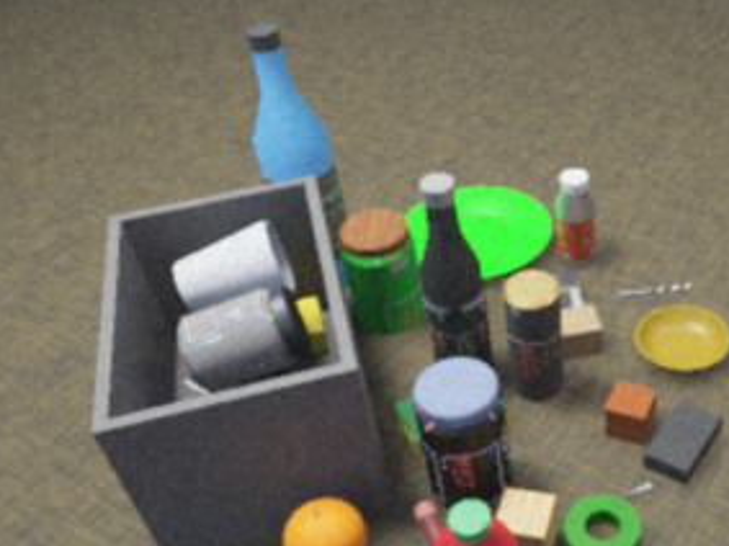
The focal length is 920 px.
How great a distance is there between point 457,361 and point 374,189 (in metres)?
0.52

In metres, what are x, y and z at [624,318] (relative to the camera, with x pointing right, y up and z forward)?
(0.281, -0.048, 0.969)

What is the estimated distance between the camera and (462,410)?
0.73m

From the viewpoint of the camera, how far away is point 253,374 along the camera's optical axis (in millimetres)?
853

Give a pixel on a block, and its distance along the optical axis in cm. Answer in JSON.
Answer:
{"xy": [531, 524], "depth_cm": 73.2}

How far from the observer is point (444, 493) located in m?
0.80

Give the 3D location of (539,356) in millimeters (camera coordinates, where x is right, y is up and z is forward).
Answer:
(164, -79, 849)

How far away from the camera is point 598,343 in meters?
0.92

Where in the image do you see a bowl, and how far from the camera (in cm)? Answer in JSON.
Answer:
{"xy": [683, 338], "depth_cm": 92.1}

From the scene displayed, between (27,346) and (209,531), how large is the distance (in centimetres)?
40.4

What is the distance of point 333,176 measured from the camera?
1029 mm

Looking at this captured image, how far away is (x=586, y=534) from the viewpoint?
741 millimetres

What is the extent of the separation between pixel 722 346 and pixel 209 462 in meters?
0.51

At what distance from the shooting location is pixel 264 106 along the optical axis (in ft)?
3.22

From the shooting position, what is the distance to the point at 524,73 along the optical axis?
4.771 ft

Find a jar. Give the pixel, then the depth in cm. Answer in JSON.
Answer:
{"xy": [462, 433], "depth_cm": 73.8}
